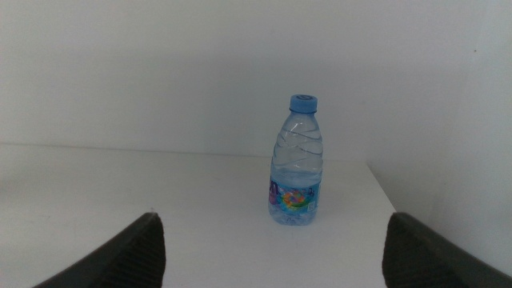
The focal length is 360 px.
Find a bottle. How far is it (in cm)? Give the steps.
Position in the image: (296, 167)
Edges: (291, 224), (303, 95)
Size in the image = sqrt((303 - 291)^2 + (224 - 95)^2) = 130 px
Physical size ≈ 16.4 cm
Depth = focal length * physical size / size in the image = 360 * 16.4 / 130 = 45.4 cm
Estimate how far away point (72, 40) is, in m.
0.579
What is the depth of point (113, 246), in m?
0.092
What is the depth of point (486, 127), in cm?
55.3
